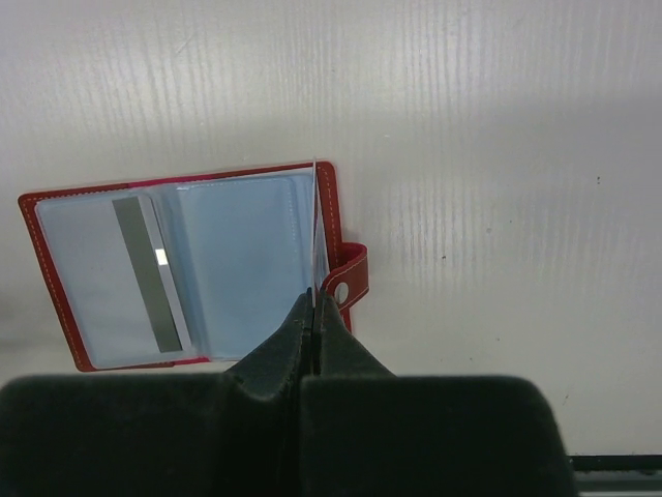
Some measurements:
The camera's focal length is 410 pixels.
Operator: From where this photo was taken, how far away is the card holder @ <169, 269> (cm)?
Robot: Roughly 20.5 centimeters.
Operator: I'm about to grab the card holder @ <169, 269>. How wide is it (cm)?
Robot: That'd be about 9.8 centimeters.
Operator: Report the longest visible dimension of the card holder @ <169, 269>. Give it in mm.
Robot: Roughly 163 millimeters.
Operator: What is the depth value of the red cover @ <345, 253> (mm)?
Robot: About 206 millimeters from the camera.
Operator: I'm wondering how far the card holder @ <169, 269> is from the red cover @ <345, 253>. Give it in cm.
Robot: Close to 9.0 centimeters.
